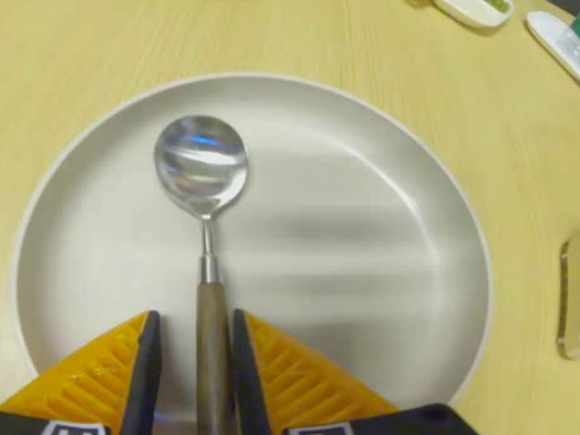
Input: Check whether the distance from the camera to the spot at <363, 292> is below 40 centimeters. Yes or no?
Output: yes
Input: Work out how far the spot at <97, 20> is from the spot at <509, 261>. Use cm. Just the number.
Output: 35.4
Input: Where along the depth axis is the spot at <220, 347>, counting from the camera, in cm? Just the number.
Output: 14.0
